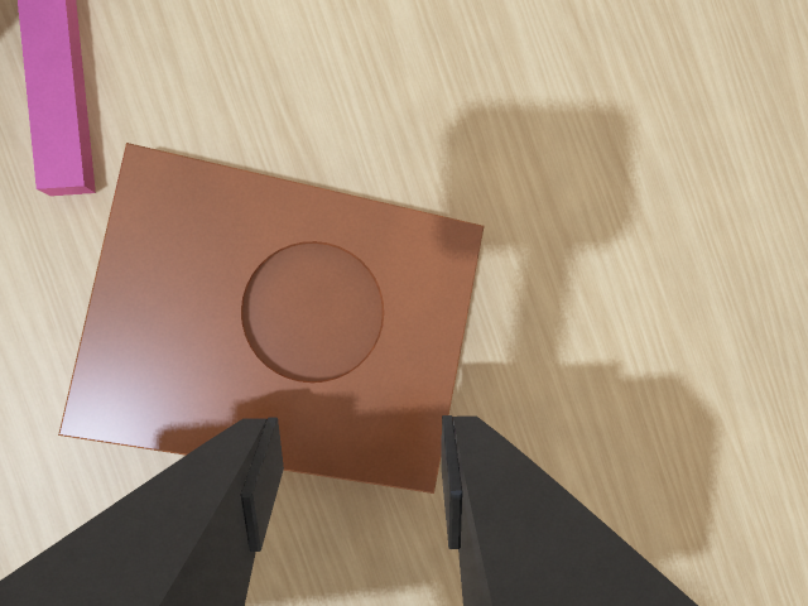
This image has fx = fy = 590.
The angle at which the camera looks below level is 80 degrees.
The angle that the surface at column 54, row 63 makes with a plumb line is 90 degrees.
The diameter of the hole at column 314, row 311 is 0.036 meters.
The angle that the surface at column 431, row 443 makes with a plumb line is 90 degrees.
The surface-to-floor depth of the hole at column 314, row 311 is 0.004 meters.
